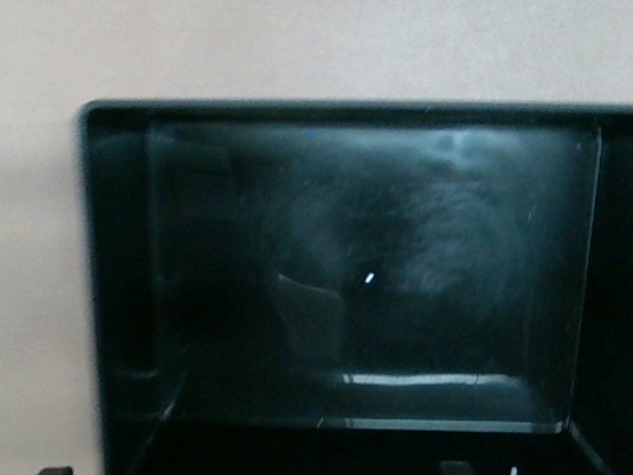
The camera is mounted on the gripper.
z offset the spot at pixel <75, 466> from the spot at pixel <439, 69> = 0.06 meters
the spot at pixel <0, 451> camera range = 0.47 meters
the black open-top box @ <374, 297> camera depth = 0.44 meters
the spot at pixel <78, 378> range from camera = 0.45 meters
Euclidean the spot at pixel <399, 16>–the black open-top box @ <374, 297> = 0.19 meters
